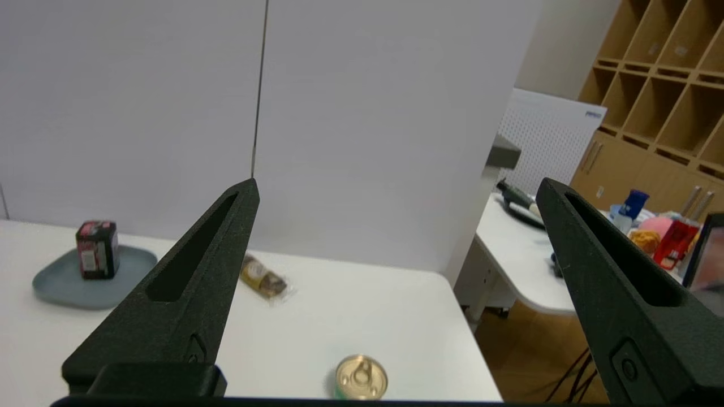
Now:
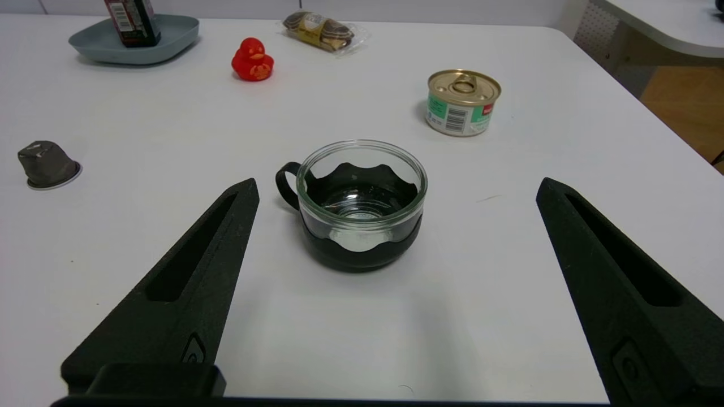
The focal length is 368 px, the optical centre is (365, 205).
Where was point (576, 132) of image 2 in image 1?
out of view
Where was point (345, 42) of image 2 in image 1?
[279, 292]
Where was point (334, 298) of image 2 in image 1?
out of view
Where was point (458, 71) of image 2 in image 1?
[359, 357]
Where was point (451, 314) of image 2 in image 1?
out of view
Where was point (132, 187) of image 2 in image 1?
out of view
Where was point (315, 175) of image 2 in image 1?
out of view
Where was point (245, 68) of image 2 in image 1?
hidden
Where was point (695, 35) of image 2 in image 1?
[535, 292]
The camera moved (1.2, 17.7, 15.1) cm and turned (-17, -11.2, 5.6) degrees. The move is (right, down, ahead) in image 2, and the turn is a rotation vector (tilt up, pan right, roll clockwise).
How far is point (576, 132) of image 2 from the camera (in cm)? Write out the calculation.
Match in image 1: out of view, so can't triangulate
Depth by eye ≈ 34.9 cm
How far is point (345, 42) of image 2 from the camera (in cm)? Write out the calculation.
Match in image 1: (279, 292)
Lens distortion: small
With the camera's turn undone = (279, 292) rotated by (17, 11.2, -5.6) degrees = (357, 184)
Shift in y = 184 - 42 = 142 px
Pixels from centre = 184 - 205 = -21 px
Depth = (focal length · move down - pixels from centre · move ahead) / shift = (368 · 17.7 - (-21) · 15.1) / 142 = (6513.6 - (-317.1)) / 142 = 6830.7 / 142 = 48.1 cm
